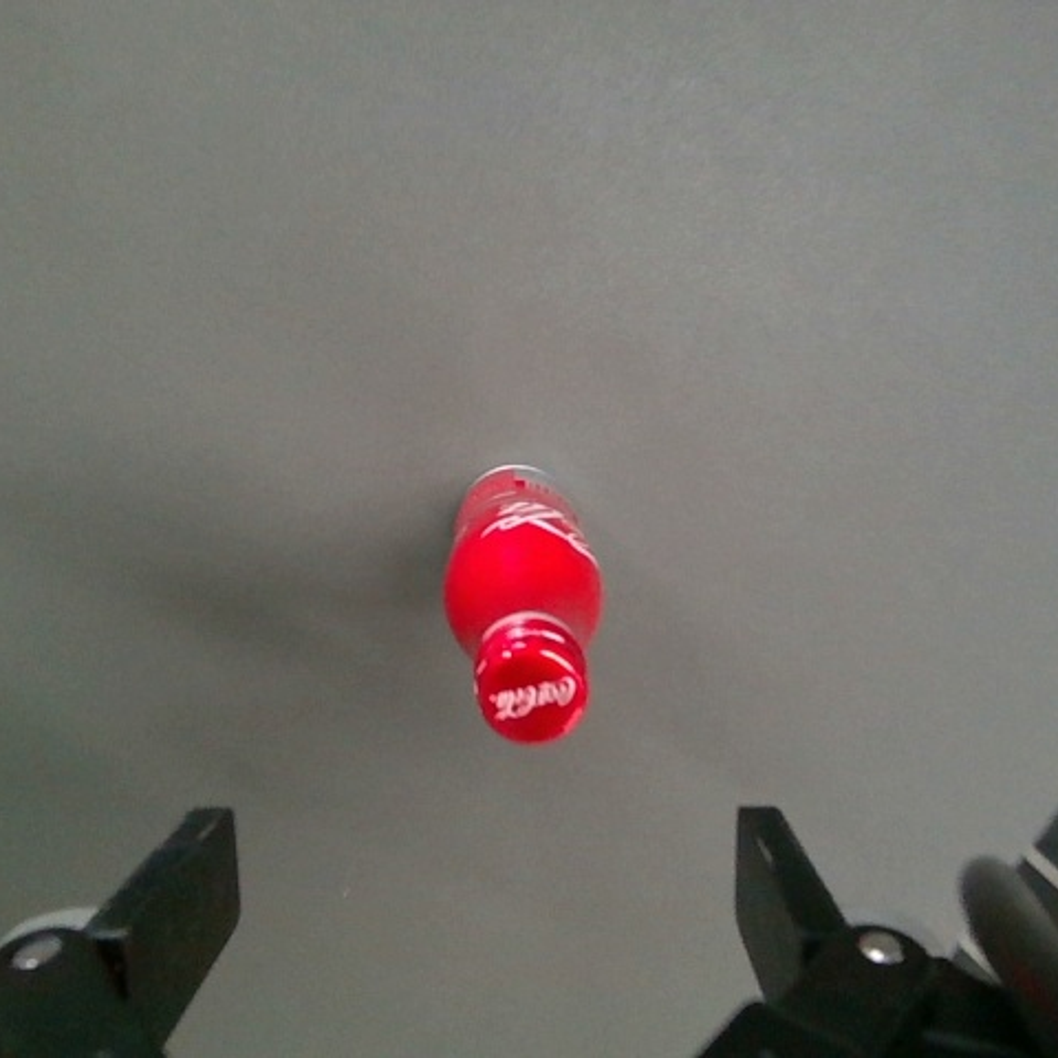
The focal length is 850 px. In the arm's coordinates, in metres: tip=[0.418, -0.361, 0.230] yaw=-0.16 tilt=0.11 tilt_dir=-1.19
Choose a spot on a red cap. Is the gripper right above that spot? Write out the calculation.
Red cap: pixel (532, 684)
Where the gripper would land: (478, 690)
Offset right in the image ≈ 0.013 m
Offset up in the image ≈ 0.002 m
Image right, in the arm's axes = (cos(yaw), sin(yaw)) = (cos(-0.16), sin(-0.16)) = (0.987, -0.159)
Image up, in the arm's axes = (-sin(yaw), cos(yaw)) = (0.159, 0.987)
Move = offset right · image right + offset up · image up = 0.013 · (0.987, -0.159) + 0.002 · (0.159, 0.987) = (0.013, 0.000) m
Target = tip + move = (0.418, -0.361) + (0.013, 0.000) = (0.431, -0.361) m
Distance to move = √(0.013² + 0.000²) = 0.013 m
Lined up (within 0.02 m)? 0.013 < 0.02, so yes
